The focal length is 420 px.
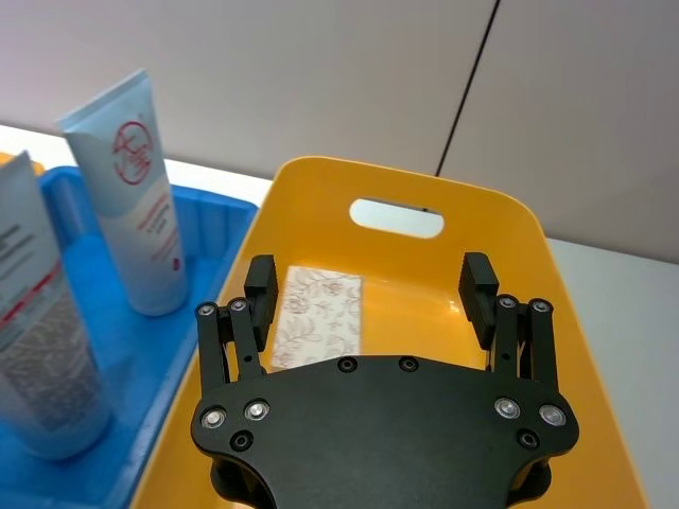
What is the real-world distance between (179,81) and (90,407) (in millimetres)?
323

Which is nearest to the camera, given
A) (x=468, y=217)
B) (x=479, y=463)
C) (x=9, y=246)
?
(x=479, y=463)

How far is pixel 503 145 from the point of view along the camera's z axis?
0.423 meters

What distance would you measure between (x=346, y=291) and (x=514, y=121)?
0.236 m

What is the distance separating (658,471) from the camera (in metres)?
0.314

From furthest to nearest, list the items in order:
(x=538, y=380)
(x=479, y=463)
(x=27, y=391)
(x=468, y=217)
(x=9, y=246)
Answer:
(x=468, y=217) → (x=27, y=391) → (x=9, y=246) → (x=538, y=380) → (x=479, y=463)

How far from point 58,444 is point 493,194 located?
348 millimetres

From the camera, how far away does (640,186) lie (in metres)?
0.426

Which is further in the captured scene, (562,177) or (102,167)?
(562,177)

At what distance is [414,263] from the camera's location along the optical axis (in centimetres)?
38.8

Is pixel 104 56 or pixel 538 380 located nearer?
pixel 538 380

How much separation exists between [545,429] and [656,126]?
0.408m

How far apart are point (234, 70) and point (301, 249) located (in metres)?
0.194

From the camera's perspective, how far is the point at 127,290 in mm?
321

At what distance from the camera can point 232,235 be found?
0.378 m

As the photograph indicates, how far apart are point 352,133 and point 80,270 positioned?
291mm

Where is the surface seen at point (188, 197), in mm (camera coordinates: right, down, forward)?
(-131, -47, 357)

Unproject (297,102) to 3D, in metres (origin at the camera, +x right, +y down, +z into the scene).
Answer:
(-0.045, -0.154, 0.425)

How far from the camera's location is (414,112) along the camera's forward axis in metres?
0.415

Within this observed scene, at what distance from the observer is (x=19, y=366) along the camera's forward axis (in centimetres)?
19.9

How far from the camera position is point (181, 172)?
485 mm

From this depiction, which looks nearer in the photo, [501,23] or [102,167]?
[102,167]

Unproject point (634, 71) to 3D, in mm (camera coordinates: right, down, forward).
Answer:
(258, -159, 363)
